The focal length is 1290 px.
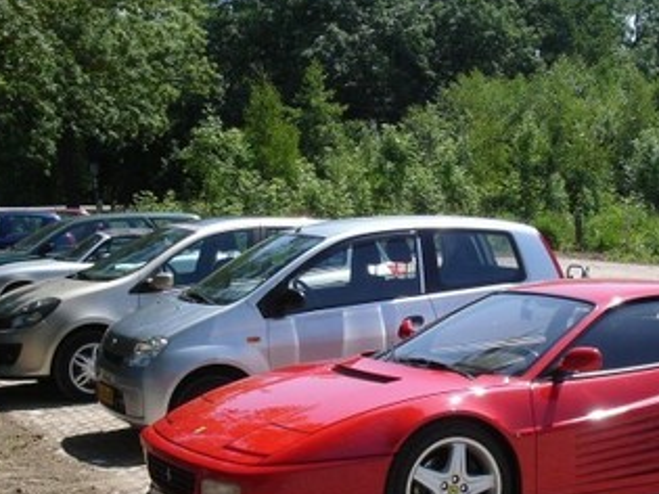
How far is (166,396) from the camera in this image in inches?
363

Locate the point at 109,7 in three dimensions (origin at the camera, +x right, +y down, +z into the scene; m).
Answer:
(-5.94, -6.51, 35.65)

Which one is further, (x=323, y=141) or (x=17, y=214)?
(x=323, y=141)

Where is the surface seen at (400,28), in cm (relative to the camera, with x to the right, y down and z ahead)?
(410, -1257, 7404)

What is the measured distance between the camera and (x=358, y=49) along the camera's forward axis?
73.5 meters

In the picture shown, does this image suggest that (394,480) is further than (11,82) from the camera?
No

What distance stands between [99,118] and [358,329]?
35.1 metres

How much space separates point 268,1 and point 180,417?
71.0m

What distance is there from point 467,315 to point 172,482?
2.14m

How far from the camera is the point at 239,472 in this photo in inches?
249

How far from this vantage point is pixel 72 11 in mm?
32484

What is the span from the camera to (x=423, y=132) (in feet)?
174

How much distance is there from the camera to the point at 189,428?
23.2 ft

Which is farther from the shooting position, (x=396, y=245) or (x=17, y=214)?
(x=17, y=214)

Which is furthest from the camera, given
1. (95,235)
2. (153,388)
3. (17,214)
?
(17,214)

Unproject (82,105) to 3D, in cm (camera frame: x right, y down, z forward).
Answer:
(-790, -454, 4224)

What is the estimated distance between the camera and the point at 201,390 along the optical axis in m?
9.35

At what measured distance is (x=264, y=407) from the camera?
6983mm

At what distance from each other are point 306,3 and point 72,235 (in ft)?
187

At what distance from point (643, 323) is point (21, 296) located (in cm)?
737

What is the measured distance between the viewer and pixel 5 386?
13.7m

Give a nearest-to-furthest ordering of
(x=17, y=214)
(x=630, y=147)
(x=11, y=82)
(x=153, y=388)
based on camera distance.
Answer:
(x=153, y=388), (x=17, y=214), (x=11, y=82), (x=630, y=147)

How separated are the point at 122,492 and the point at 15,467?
4.17 feet
